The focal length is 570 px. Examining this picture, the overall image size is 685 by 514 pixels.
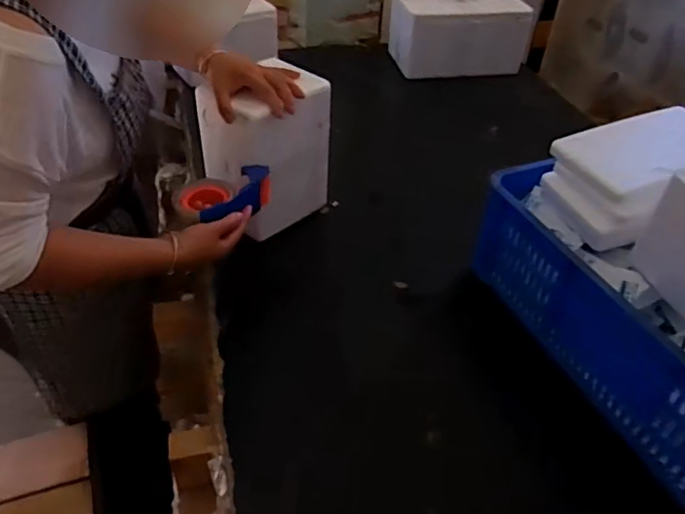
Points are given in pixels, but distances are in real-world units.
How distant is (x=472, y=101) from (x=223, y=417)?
1165 mm

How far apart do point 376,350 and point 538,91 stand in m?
1.000

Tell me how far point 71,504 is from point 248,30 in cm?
111.2

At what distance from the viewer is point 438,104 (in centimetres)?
161.4

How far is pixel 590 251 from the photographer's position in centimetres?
81.6

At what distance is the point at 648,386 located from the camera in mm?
675

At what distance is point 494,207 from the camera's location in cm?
85.9

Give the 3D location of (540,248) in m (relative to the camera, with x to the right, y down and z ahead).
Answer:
(0.278, -0.013, 0.796)

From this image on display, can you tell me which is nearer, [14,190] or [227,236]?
[14,190]

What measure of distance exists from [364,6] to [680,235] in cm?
126.7

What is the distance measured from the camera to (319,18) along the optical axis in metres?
1.606

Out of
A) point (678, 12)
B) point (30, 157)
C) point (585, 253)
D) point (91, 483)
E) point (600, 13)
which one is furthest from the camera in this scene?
point (600, 13)

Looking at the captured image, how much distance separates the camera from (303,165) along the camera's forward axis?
98.8 cm

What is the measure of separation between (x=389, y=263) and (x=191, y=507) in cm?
45.9

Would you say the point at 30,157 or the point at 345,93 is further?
the point at 345,93

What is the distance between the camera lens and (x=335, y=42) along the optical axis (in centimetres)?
164.8

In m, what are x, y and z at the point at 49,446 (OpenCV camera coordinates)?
(-0.522, 0.337, 1.012)

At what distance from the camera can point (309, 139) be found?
37.97 inches

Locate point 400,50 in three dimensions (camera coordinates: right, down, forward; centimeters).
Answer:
(15.7, -56.1, 153.8)

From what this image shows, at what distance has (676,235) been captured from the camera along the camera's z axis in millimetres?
675

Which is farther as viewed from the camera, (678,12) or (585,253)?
(678,12)

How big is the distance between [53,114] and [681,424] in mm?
769

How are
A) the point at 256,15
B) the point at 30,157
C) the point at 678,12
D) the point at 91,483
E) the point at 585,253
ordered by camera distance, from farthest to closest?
the point at 678,12, the point at 256,15, the point at 91,483, the point at 585,253, the point at 30,157
